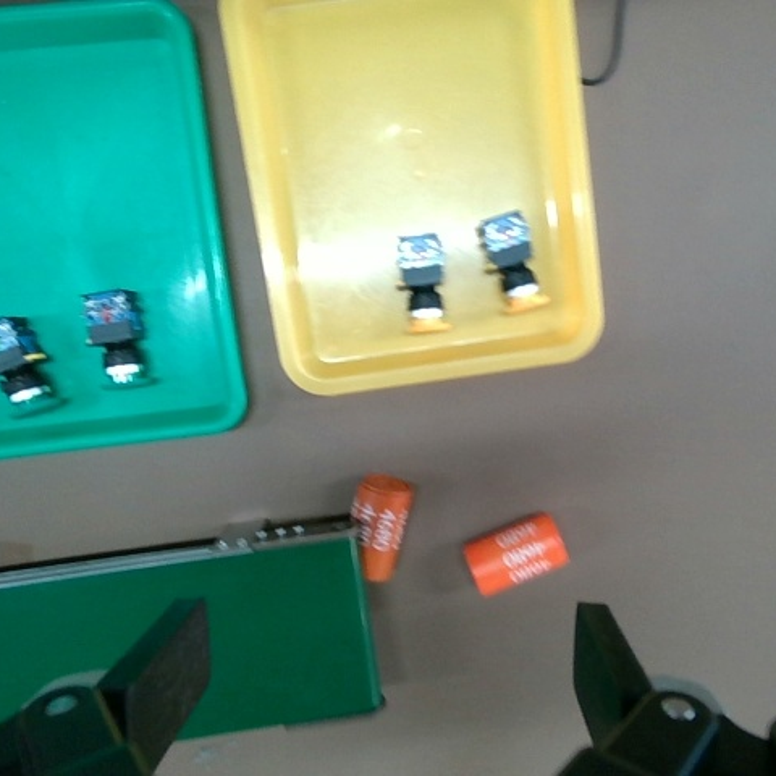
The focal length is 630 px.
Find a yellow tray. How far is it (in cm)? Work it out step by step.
Position in the image: (396, 117)
Edge pixels: (252, 200), (587, 165)
Span in the image = sqrt((587 - 252)**2 + (200 - 165)**2) = 337 px
Physical span ~ 26.4 cm
Depth = focal length * physical span / span in the image = 630 * 26.4 / 337 = 49.4 cm
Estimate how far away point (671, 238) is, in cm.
53.8
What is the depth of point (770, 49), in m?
0.521
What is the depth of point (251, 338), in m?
0.528
